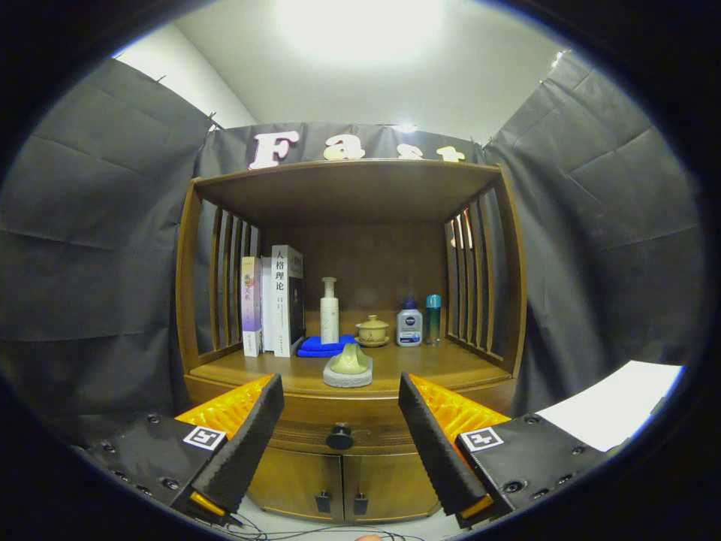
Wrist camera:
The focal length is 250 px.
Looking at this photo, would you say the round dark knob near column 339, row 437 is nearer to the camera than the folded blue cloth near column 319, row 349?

yes

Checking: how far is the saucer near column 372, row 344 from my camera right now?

54.9 centimetres

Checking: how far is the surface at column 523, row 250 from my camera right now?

31.2 centimetres

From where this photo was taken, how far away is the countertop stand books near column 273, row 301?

48.1 centimetres

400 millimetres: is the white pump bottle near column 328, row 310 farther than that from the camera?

yes

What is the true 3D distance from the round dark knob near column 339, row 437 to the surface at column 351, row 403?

6.0 centimetres

